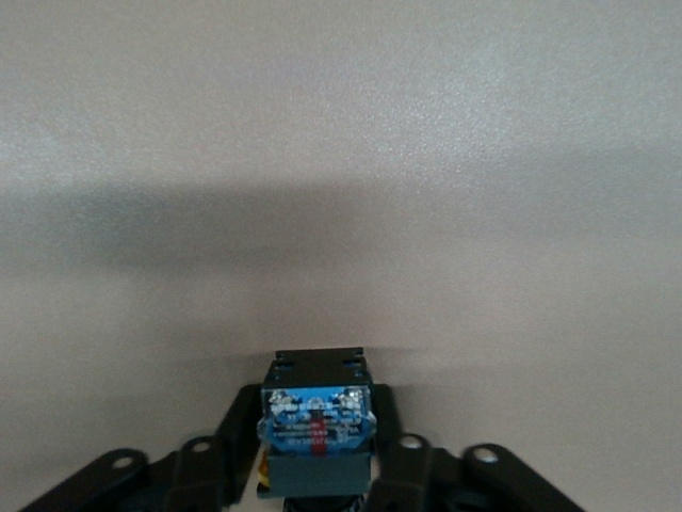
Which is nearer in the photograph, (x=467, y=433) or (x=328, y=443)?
(x=328, y=443)

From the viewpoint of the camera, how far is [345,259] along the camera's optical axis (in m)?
0.14

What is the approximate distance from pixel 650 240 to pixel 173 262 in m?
0.17

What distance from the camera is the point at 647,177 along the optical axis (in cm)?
14.1

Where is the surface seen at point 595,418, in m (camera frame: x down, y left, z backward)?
(0.063, -0.098, -0.159)

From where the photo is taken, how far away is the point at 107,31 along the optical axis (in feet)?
0.42

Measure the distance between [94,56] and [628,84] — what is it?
0.568ft

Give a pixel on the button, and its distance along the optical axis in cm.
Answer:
(318,419), 12.7 cm

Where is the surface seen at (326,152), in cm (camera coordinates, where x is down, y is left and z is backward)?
(-3.5, 0.6, -13.7)

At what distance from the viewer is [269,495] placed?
12.9 cm

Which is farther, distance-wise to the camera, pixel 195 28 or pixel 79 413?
pixel 79 413

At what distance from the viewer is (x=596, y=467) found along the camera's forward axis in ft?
0.54

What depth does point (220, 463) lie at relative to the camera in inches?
4.27

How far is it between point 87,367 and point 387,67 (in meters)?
0.15

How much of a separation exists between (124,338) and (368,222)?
9.8 centimetres

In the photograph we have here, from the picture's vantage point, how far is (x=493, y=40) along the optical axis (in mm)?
131

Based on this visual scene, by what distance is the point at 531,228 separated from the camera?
5.66 inches
